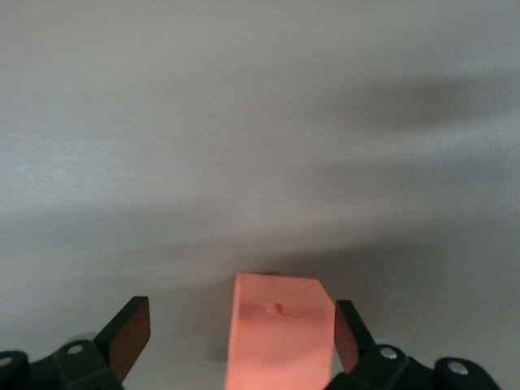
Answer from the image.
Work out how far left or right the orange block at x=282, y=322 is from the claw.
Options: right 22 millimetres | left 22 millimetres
right 22 millimetres

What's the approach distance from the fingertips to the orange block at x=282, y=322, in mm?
13 millimetres

